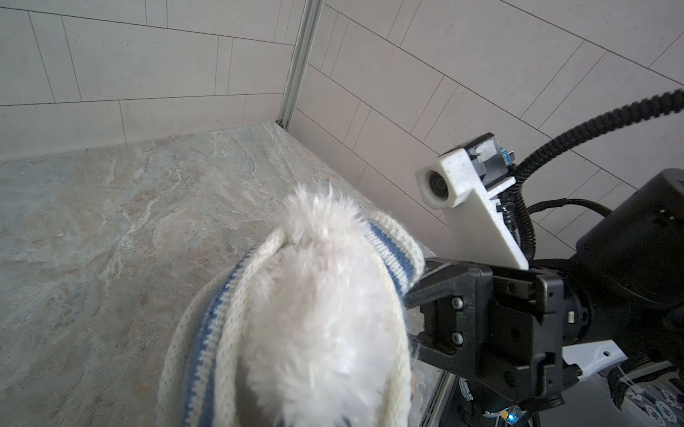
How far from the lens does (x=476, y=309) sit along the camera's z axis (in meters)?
0.18

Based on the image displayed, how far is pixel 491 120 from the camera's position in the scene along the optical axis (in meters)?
0.62

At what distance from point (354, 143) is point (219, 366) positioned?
770 millimetres

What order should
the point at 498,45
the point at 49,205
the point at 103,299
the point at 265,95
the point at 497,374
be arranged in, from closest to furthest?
the point at 497,374
the point at 103,299
the point at 49,205
the point at 498,45
the point at 265,95

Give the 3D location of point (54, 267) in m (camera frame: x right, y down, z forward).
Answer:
(-0.381, 0.066, 0.316)

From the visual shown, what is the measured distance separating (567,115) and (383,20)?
0.42m

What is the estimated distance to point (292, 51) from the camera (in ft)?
2.57

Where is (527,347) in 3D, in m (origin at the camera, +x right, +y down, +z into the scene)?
(0.104, 0.072, 0.161)

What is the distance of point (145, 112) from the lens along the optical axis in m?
0.55

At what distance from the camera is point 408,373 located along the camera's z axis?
96 mm

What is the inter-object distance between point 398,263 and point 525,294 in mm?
97

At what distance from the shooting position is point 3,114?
0.38 meters

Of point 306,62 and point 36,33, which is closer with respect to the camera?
point 36,33

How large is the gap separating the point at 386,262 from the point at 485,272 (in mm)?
99

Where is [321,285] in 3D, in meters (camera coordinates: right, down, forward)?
(-0.007, 0.023, 0.088)

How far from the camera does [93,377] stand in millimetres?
258

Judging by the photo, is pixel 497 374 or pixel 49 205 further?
pixel 49 205

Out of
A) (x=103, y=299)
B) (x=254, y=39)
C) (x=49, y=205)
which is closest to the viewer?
(x=103, y=299)

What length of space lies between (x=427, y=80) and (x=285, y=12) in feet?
1.24

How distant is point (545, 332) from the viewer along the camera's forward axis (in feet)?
0.53

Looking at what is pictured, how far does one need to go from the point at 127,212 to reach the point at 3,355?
22.9 cm

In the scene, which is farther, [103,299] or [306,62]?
[306,62]

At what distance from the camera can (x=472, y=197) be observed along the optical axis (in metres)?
0.19
